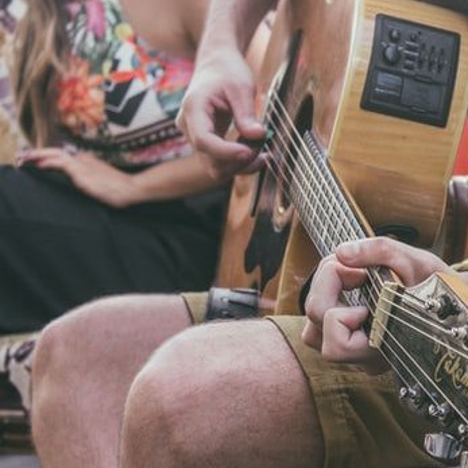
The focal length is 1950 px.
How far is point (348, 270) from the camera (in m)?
1.37
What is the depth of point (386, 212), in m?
1.66
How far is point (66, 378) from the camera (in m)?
1.84
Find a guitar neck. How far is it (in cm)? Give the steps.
Pixel: (329, 213)
Edge pixels: (294, 142), (375, 304)
Apparent span = √((375 - 294)² + (304 - 142)²) = 181 px
Physical span ≈ 15.0 cm
Depth = focal length × physical span / apparent span = 1950 × 15.0 / 181 = 161.6 cm
